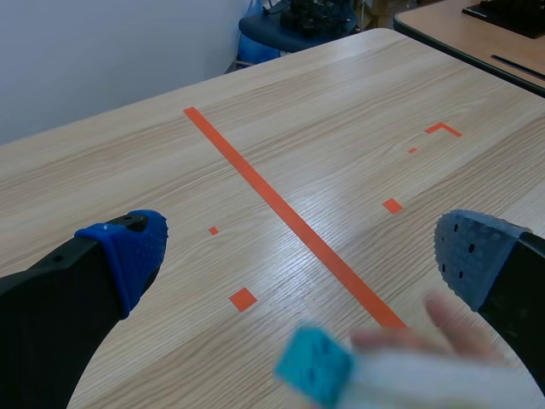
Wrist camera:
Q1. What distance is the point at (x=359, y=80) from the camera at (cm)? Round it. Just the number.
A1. 60

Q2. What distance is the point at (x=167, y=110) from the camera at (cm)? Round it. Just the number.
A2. 52

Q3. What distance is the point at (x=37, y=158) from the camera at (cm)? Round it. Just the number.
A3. 44

